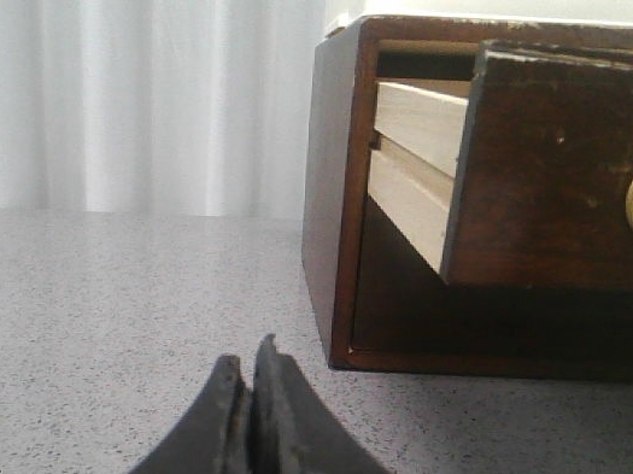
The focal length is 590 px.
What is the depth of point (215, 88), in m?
0.74
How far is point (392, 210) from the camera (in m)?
0.28
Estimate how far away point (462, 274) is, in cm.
20.1
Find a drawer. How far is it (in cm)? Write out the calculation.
Location: (502, 171)
Edge pixels: (503, 286), (511, 41)
Size in the image = √((511 − 503)² + (286 − 41)²) = 245 px
Physical size ≈ 7.8 cm
Depth = focal length × physical size / size in the image = 590 × 7.8 / 245 = 18.8 cm
